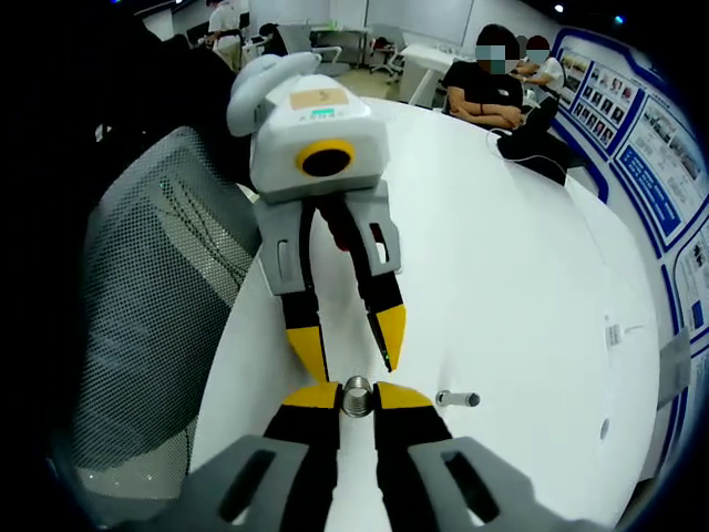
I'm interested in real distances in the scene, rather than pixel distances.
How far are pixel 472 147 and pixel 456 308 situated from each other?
0.373 m

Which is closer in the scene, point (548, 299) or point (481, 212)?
point (548, 299)

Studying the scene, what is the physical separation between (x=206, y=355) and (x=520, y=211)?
50.4 cm

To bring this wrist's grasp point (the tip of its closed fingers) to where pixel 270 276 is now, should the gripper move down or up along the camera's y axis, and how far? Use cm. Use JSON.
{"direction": "up", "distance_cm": 6.1}

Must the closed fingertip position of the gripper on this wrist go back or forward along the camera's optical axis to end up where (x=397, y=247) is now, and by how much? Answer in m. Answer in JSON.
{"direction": "forward", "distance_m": 0.025}

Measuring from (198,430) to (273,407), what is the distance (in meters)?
0.093

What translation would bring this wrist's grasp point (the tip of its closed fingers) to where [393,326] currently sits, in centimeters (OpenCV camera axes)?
(1.9, -2.7, 2.6)

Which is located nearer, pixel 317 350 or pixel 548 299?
pixel 317 350

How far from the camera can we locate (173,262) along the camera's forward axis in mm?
172

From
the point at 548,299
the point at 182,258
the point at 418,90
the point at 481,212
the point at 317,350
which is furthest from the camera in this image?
the point at 418,90

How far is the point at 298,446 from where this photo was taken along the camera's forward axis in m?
0.051

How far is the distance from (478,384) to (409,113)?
54.9cm

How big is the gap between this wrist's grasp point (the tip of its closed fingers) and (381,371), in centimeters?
8.3

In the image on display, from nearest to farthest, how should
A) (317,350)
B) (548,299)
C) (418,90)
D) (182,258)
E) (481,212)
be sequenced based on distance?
(317,350) < (182,258) < (548,299) < (481,212) < (418,90)

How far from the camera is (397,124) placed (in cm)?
41.0

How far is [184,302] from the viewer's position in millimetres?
187

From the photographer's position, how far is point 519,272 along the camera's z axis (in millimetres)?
265

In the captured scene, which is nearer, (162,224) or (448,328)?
(162,224)

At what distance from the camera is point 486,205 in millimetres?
316

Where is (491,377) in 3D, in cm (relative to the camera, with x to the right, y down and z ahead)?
(14.0, 10.8, 20.1)

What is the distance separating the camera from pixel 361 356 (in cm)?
20.7

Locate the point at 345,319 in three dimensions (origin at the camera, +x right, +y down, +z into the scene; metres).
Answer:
(-0.013, 0.043, 0.222)

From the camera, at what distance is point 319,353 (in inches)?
5.82

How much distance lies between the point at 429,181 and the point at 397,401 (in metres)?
0.323

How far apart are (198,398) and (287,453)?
0.797ft

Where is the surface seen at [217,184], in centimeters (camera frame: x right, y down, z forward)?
(-14.2, -9.1, 19.3)

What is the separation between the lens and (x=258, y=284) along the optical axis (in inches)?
9.15
